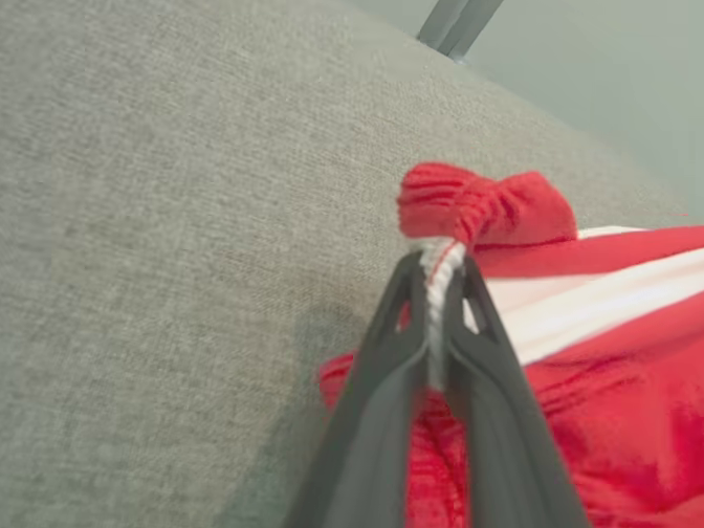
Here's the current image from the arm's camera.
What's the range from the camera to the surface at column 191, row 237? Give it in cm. 13.2 centimeters
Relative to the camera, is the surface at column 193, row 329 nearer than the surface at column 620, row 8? yes
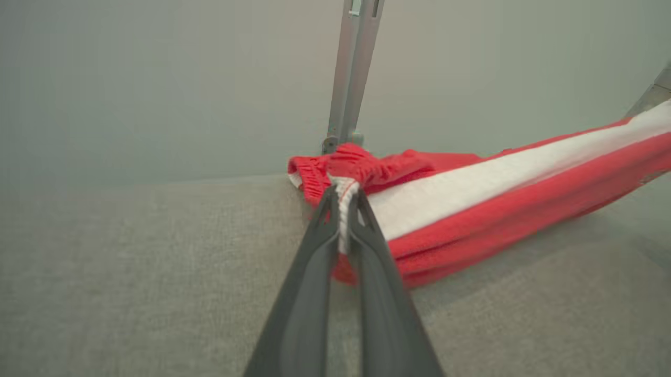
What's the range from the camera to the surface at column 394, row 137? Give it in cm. 56.3 centimeters
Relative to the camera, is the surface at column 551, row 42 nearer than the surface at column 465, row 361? no
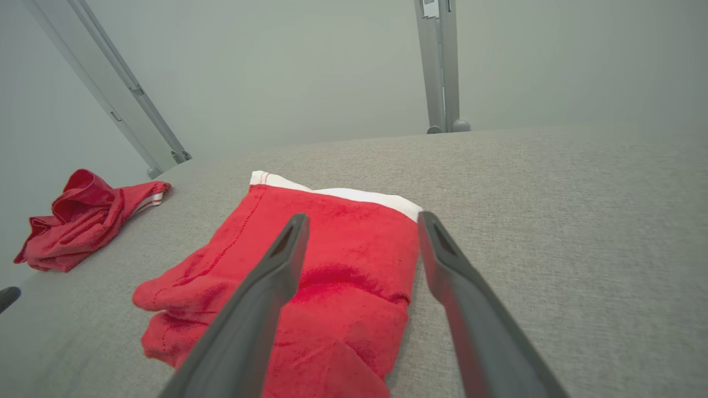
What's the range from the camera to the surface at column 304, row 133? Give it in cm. 76.0 centimeters
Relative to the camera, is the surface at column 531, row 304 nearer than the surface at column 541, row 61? yes
